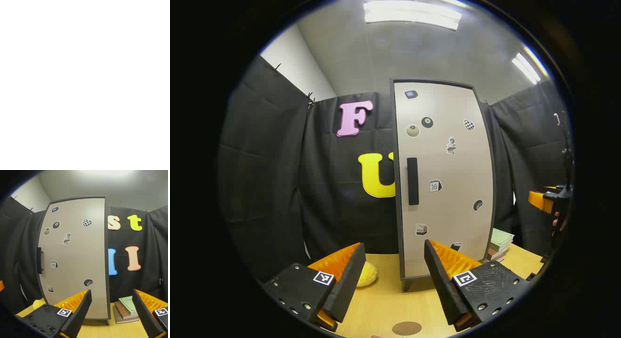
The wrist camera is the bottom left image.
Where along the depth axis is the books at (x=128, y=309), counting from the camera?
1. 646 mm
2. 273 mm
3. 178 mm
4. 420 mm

4

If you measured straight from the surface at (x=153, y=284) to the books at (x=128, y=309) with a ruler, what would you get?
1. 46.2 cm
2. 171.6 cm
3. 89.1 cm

1

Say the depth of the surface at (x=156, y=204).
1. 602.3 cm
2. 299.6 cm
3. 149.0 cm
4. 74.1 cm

4

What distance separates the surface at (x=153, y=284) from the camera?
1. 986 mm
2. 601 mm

2

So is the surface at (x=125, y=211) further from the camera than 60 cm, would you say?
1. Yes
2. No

1

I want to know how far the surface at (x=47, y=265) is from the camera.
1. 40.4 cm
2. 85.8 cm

1

